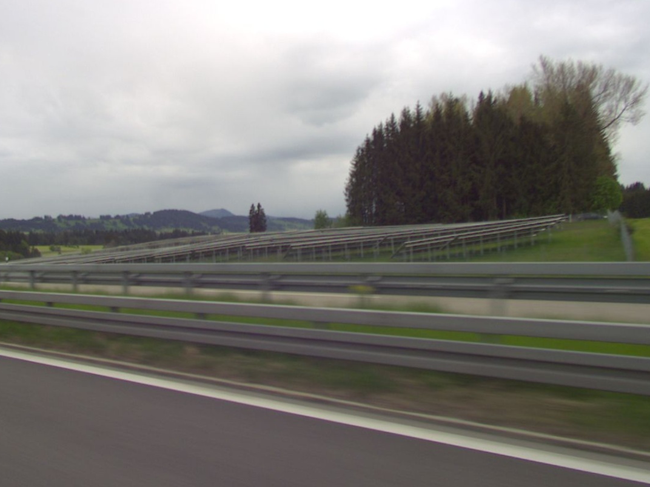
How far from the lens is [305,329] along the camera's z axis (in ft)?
26.5

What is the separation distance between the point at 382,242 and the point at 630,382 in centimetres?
5969

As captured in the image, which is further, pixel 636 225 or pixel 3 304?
pixel 636 225

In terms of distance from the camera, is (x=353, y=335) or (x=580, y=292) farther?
(x=580, y=292)

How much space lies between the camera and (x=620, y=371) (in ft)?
18.0

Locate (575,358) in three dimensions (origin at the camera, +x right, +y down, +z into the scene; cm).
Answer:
(209, 96, 558)

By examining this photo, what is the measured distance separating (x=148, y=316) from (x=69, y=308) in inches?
150

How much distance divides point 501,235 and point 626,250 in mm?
12261

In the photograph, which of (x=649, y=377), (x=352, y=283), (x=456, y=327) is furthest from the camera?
(x=352, y=283)

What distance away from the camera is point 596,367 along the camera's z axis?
5610mm

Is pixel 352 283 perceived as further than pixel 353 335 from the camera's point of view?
Yes

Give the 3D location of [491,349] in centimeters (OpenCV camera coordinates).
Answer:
(151, 96, 594)

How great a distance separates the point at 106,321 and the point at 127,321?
1.65ft

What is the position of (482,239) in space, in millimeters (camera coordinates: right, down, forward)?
(14205, -355, 59128)

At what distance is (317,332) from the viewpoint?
6989 millimetres

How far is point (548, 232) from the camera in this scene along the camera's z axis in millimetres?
68188

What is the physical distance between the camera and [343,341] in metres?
6.92

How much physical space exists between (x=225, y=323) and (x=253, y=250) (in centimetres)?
6016

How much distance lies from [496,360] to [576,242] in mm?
55981

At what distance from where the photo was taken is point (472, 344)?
6035 mm

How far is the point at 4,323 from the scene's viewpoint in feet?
36.2

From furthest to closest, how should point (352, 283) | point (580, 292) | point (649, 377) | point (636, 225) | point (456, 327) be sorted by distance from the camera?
point (636, 225)
point (352, 283)
point (580, 292)
point (456, 327)
point (649, 377)

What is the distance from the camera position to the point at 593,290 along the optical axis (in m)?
8.33
